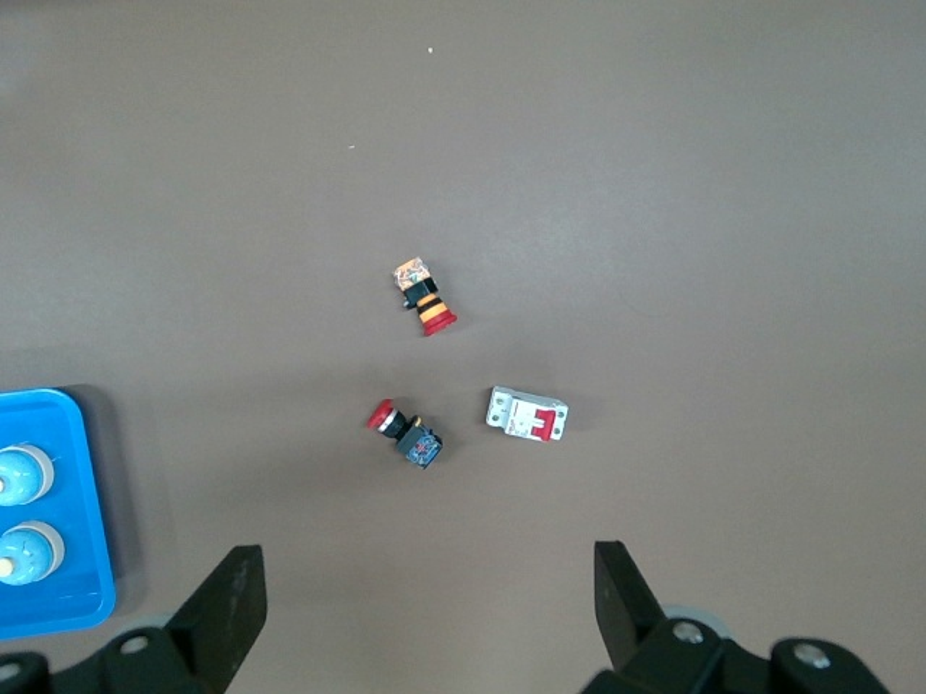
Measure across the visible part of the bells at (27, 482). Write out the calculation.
Actual size ≈ 6.0 cm
Edges: (27, 446), (27, 503)
Size in the image = 503 - 446 = 57 px
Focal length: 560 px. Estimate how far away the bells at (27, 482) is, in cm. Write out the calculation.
Distance from the camera = focal length * actual size / size in the image = 560 * 6.0 / 57 = 58.9 cm
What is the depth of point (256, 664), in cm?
63.7
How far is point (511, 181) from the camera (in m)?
0.586
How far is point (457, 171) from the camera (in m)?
0.584
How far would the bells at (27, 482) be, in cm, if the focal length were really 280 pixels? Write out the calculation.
Distance from the camera = focal length * actual size / size in the image = 280 * 6.0 / 57 = 29.5 cm
